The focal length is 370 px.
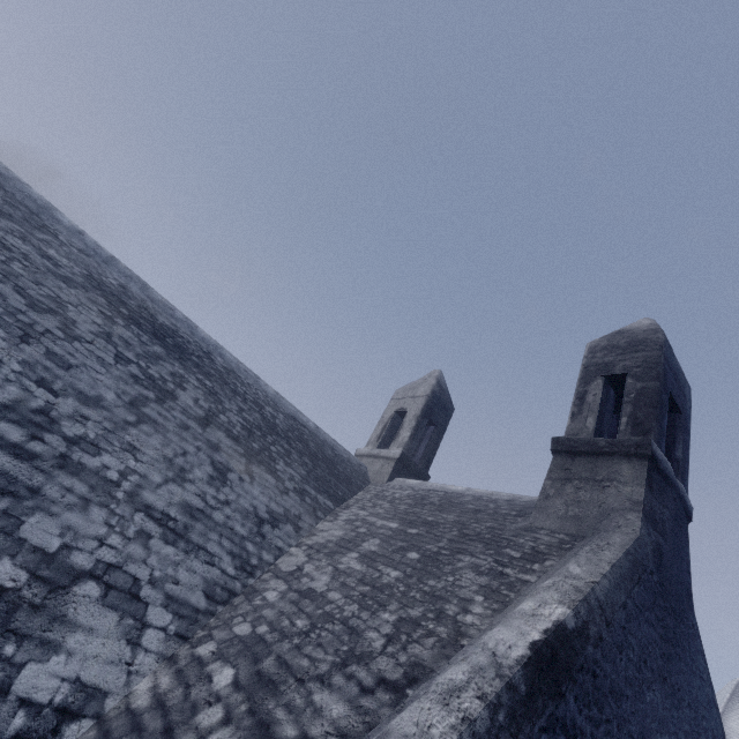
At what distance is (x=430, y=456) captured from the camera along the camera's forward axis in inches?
408

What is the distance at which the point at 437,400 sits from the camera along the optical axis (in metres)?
10.9

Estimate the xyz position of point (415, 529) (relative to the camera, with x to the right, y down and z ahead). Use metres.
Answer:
(0.69, 2.43, 5.62)

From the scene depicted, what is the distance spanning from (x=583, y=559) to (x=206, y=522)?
4.30 metres

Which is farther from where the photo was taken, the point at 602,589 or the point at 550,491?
the point at 550,491

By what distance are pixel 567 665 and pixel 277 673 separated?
7.24ft

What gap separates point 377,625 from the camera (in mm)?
3387

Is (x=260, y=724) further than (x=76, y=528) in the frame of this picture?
No

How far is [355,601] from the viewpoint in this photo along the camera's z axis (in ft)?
12.6

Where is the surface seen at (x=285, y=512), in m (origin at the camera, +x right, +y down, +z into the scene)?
(-1.34, 2.29, 5.93)

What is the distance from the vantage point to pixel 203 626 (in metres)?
3.70

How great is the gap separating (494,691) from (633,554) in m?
2.72

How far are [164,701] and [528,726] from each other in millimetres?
2585

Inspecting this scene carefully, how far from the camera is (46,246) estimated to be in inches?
231

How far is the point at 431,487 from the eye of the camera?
26.8ft

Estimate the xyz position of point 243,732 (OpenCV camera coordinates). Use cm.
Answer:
(-83, 238, 242)

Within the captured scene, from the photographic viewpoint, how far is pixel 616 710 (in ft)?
10.5

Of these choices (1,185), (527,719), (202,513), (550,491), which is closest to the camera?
(527,719)

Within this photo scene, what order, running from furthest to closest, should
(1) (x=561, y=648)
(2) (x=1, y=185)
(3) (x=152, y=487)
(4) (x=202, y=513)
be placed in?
(2) (x=1, y=185)
(4) (x=202, y=513)
(3) (x=152, y=487)
(1) (x=561, y=648)

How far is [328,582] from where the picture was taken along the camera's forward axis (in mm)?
4297

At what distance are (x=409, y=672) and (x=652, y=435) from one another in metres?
4.61

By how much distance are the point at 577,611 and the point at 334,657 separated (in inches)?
80.7
